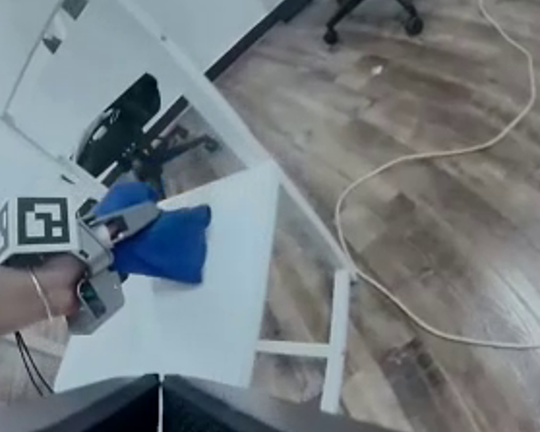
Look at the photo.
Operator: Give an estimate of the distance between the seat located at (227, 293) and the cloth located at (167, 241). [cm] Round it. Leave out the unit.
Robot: 10
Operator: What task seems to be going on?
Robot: Wiping a white surface
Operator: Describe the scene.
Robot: A hand-held gripper with a square black-and-white marker holds a blue cloth against a white surface. Around it is a wood-look floor with a long pale cable, and dark office chair parts can be seen in the background.
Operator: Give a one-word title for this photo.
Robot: Wiping
